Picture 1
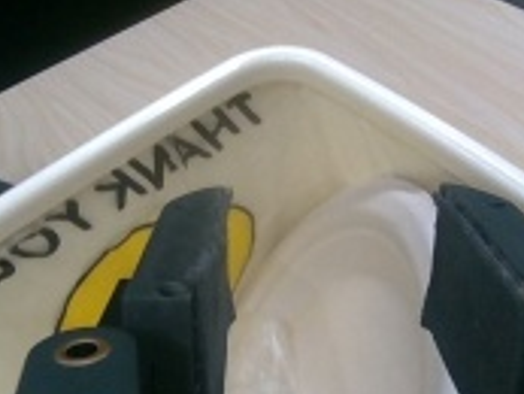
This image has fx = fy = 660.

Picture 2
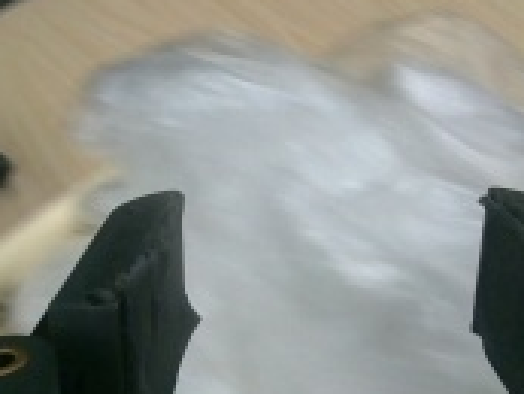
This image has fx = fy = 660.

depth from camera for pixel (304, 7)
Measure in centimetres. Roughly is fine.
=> From where the picture was taken, pixel (304, 7) is about 44 cm away.
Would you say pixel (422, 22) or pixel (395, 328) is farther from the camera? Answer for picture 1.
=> Between pixel (395, 328) and pixel (422, 22), the one that lies farther from the camera is pixel (422, 22).
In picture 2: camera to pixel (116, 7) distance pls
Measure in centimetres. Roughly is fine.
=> By my estimate, pixel (116, 7) is 46 cm from the camera.
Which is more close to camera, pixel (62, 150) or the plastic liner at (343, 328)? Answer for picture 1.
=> Between pixel (62, 150) and the plastic liner at (343, 328), the one more in the foreground is the plastic liner at (343, 328).
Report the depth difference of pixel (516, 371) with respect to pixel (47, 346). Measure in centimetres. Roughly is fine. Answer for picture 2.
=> Relative to the camera, pixel (516, 371) is deeper than pixel (47, 346) by 2 cm.
